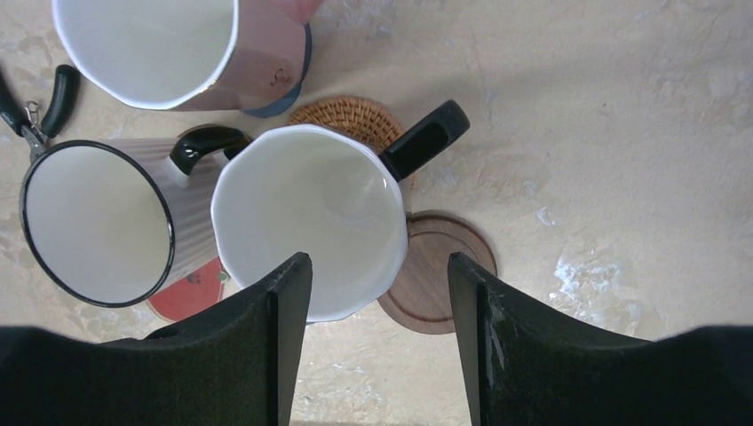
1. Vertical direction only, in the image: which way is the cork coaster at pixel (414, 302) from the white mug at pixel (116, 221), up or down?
down
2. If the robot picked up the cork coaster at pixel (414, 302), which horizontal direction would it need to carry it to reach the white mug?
left
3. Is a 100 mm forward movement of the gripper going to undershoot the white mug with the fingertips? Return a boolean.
false
